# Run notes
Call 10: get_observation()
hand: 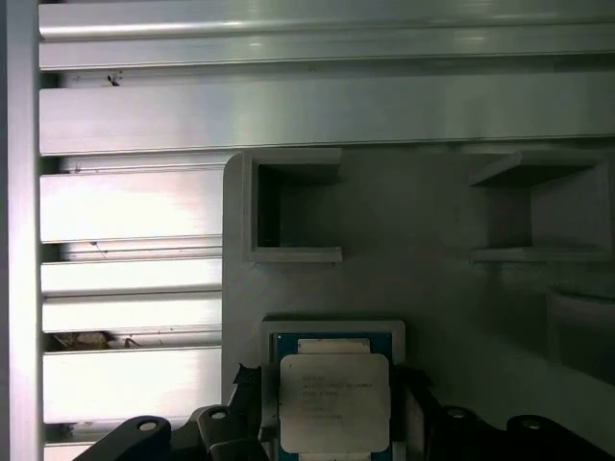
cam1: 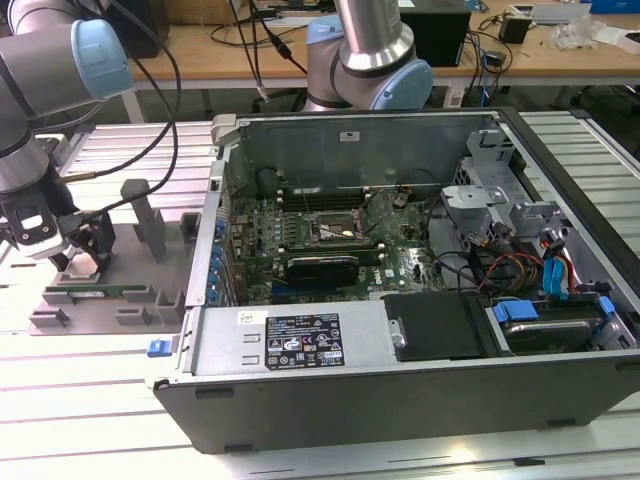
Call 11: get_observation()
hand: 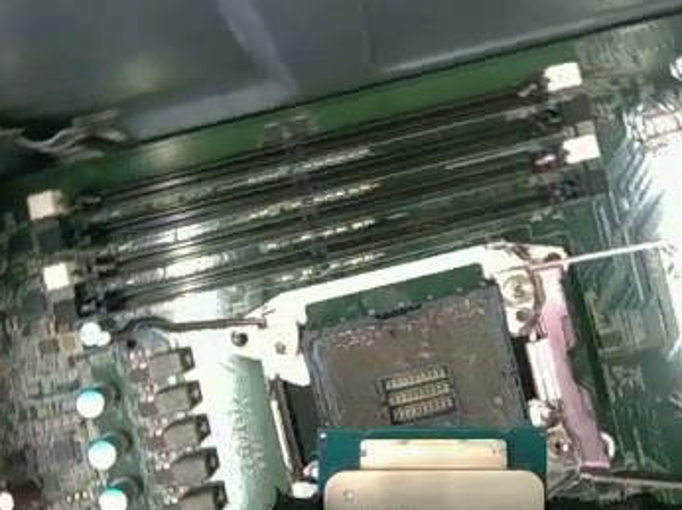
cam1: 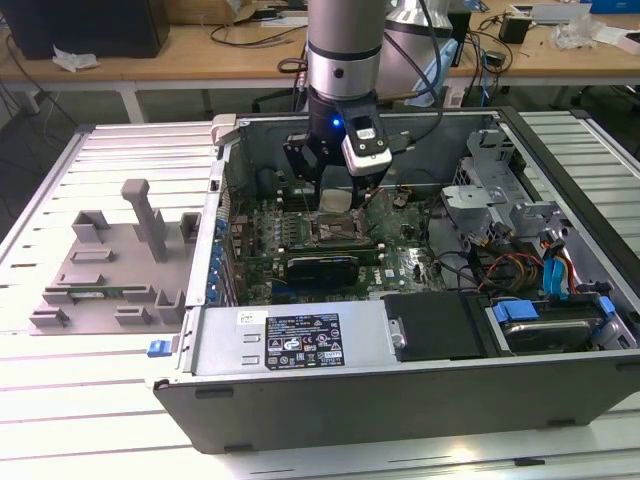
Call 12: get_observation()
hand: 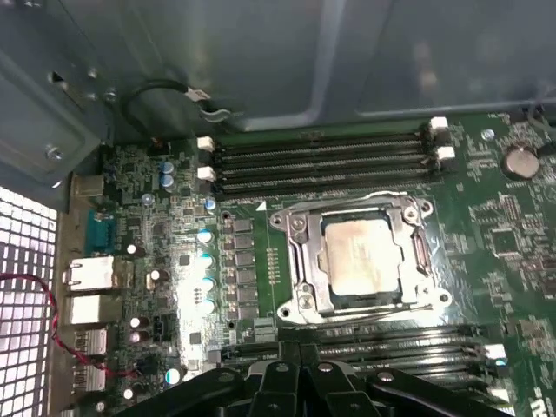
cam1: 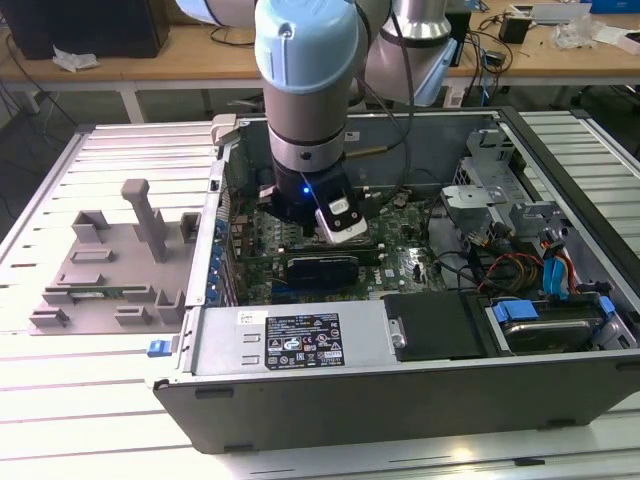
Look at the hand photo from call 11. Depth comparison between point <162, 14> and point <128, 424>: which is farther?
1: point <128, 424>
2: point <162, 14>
1: point <128, 424>
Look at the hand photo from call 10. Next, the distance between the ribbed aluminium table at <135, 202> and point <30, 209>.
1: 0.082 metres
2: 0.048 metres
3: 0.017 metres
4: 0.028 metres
2: 0.048 metres
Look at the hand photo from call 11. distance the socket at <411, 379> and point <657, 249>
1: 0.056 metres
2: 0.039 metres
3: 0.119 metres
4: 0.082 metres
4: 0.082 metres
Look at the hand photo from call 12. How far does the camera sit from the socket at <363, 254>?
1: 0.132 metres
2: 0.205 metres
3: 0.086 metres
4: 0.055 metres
2: 0.205 metres
